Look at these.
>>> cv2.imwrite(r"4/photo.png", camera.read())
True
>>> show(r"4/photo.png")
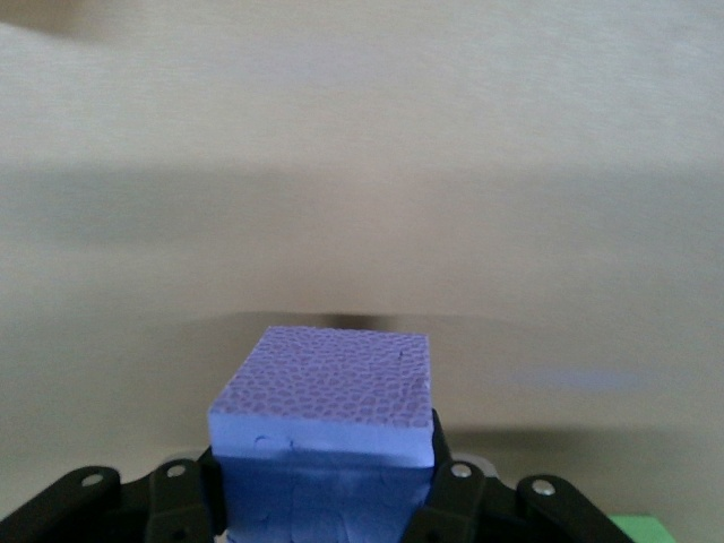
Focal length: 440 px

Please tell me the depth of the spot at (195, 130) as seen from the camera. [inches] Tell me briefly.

It's about 6.5 in away.

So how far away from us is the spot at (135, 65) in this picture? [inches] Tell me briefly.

Estimated at 6.2 in.

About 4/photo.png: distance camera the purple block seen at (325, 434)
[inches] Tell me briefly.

Maybe 4.4 in.

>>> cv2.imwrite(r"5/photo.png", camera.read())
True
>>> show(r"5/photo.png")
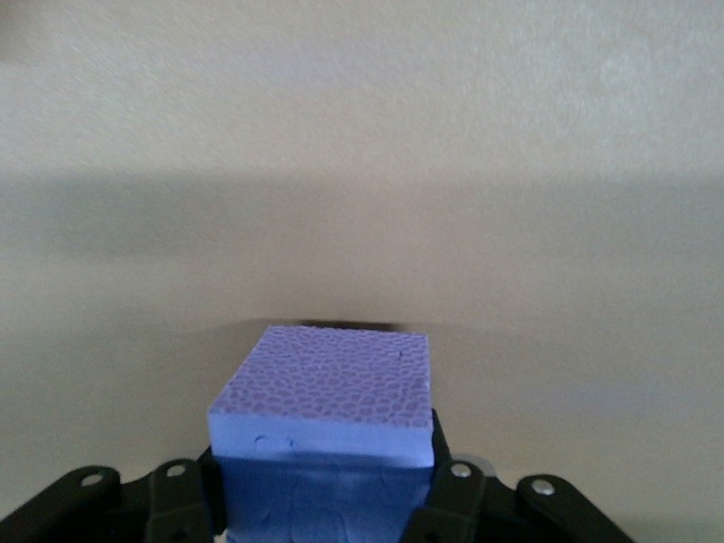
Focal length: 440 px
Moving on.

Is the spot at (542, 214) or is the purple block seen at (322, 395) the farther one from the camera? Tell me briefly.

The spot at (542, 214) is more distant.

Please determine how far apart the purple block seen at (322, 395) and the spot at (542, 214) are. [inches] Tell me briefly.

Around 4.1 in, point to point.

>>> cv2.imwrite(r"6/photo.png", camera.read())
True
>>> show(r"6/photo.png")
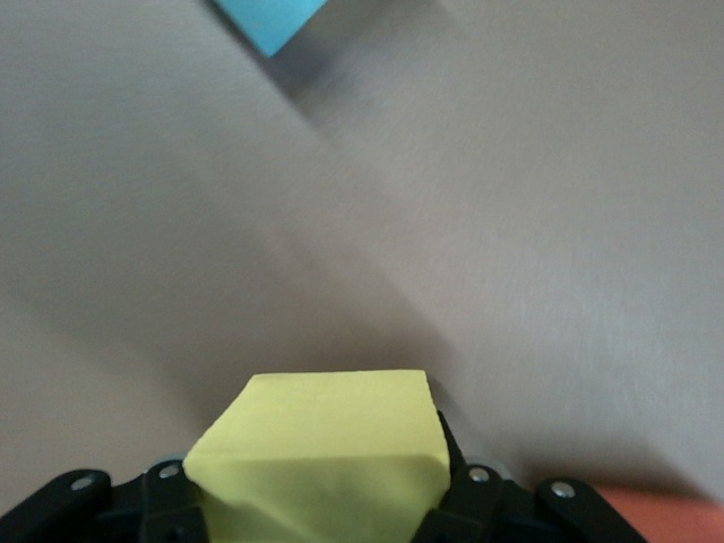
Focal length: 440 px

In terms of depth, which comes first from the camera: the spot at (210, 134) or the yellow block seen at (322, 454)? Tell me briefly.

It's the yellow block seen at (322, 454).

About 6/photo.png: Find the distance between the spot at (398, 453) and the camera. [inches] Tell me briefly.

The depth is 4.1 in.

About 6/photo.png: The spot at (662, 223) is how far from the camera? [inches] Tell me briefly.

6.1 in or so.

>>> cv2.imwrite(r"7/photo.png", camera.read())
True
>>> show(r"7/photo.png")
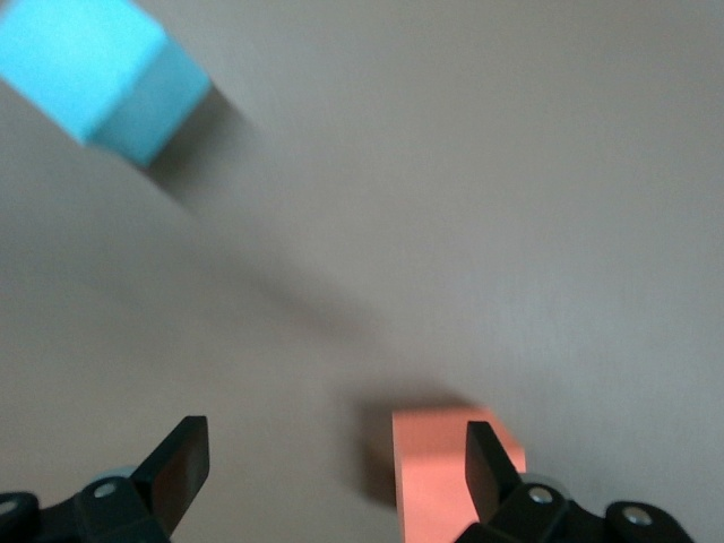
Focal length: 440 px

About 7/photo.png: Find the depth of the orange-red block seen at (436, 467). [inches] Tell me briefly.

It's roughly 8.0 in from the lens.

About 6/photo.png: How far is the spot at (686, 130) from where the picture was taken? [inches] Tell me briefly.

6.0 in, roughly.

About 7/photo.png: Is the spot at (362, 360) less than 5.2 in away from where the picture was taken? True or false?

False

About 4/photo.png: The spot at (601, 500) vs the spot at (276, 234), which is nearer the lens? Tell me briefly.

The spot at (276, 234) is closer to the camera.

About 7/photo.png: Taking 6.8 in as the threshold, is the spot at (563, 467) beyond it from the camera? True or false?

True

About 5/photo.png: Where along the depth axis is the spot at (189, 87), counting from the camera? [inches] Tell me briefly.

The spot at (189, 87) sits about 5.9 in away.

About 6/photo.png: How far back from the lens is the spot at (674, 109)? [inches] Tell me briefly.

I'd say 5.9 in.

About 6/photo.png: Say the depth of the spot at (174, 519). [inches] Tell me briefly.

Approximately 3.4 in.

